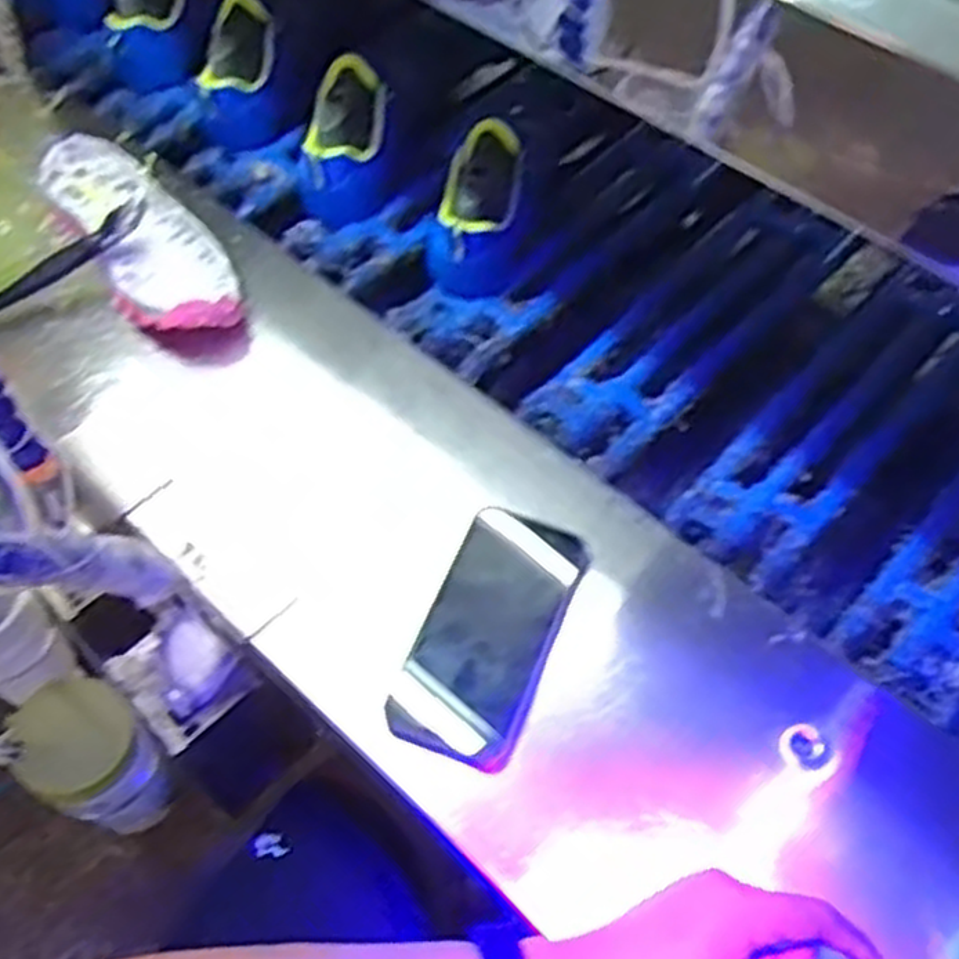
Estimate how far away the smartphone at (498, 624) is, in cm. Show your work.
Edge pixels: (531, 520), (439, 753)
Physical size across the view ≈ 15.4 cm
Apparent size = √((531 − 439)² + (753 − 520)²) = 251 px
Focal length ≈ 1000 px
Distance from the camera = focal length × physical size ÷ apparent size = 1000 × 15.4 ÷ 251 = 61.4 cm
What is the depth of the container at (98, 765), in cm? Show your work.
Edge pixels: (8, 766), (169, 766)
Physical size across the view ≈ 10.7 cm
Apparent size = 169 − 8 = 161 px
Distance from the camera = focal length × physical size ÷ apparent size = 1000 × 10.7 ÷ 161 = 66.5 cm
